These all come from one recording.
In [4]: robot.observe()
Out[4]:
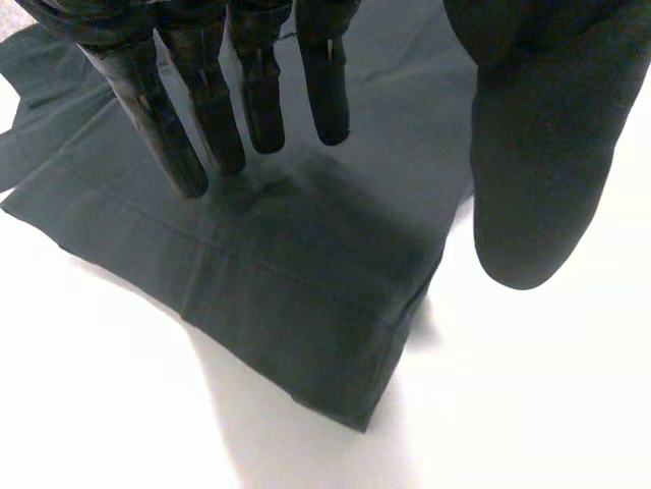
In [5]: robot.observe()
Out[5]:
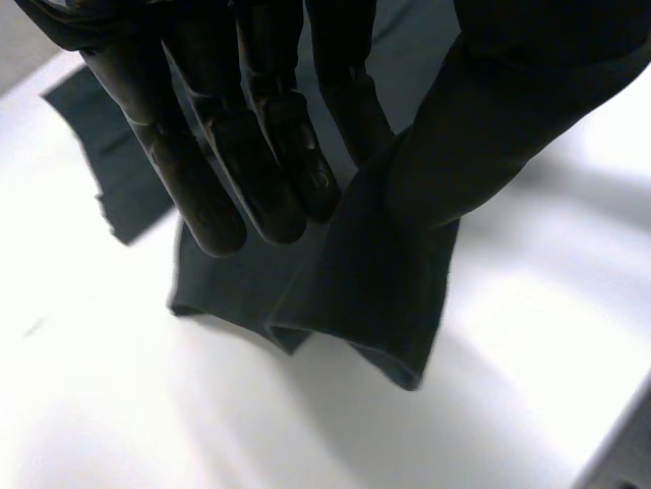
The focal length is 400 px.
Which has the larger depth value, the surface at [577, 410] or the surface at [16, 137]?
The surface at [16, 137]
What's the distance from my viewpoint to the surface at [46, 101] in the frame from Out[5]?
59.2 cm
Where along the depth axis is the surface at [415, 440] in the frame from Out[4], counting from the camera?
18.6 cm
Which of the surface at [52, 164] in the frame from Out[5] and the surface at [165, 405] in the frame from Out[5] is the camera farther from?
The surface at [52, 164] in the frame from Out[5]
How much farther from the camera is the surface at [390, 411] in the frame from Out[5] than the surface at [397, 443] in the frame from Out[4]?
7.5 cm
